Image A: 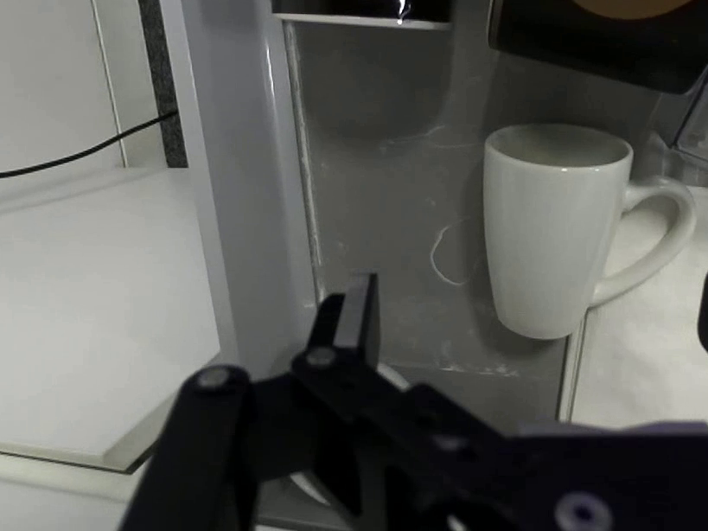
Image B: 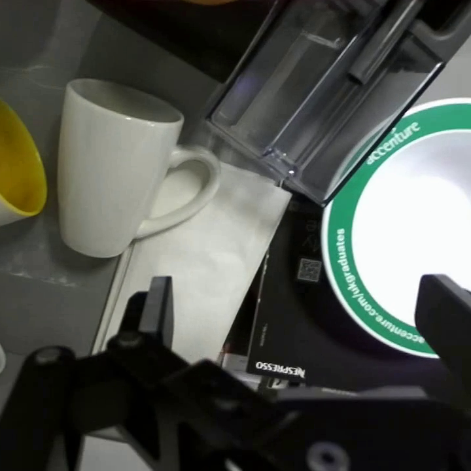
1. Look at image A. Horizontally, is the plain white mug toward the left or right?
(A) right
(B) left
(A)
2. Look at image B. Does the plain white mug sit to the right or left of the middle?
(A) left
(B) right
(A)
